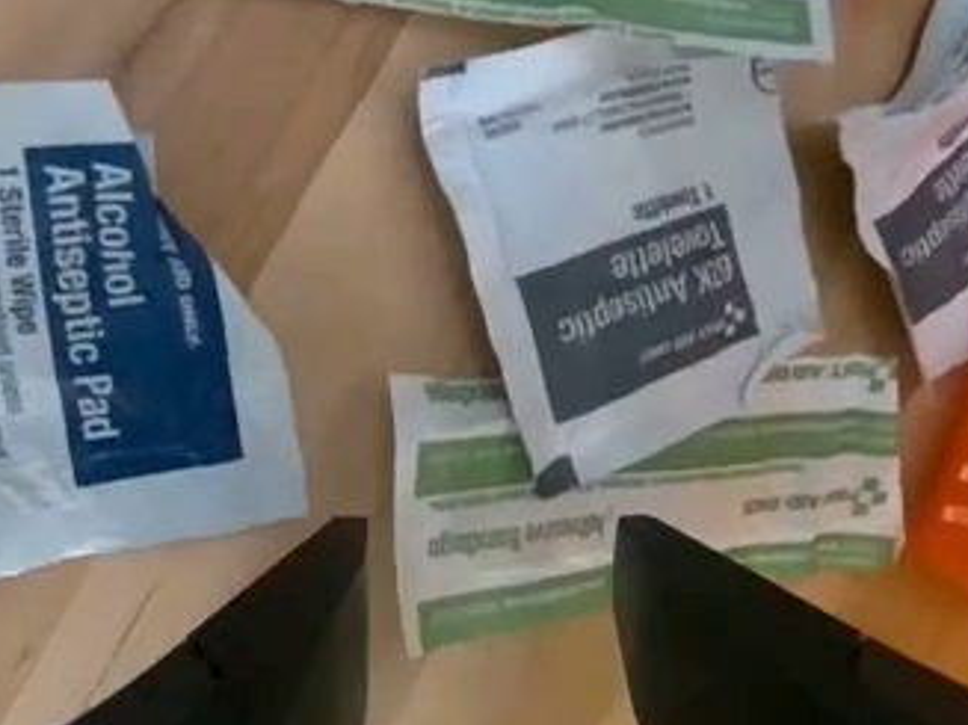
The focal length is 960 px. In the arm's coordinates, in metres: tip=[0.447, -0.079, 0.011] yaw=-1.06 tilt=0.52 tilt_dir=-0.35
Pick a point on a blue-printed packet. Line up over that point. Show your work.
Blue-printed packet: pixel (51, 421)
Where the gripper would land: (459, 531)
Error right in the picture ≈ -0.048 m
Error up in the picture ≈ 0.014 m
Picture right, in the arm's axes = (cos(yaw), sin(yaw)) = (cos(-1.06), sin(-1.06)) = (0.489, -0.872)
Picture up, in the arm's axes = (-sin(yaw), cos(yaw)) = (0.872, 0.489)
Move = error right × picture right + error up × picture up = -0.048 × (0.489, -0.872) + 0.014 × (0.872, 0.489) = (-0.011, 0.049) m
Goal = tip + move = (0.447, -0.079) + (-0.011, 0.049) = (0.436, -0.030) m
Distance to move = √((-0.011)² + 0.049²) = 0.050 m
Lined up before moving (within 0.02 m)? 0.050 ≥ 0.02, so no
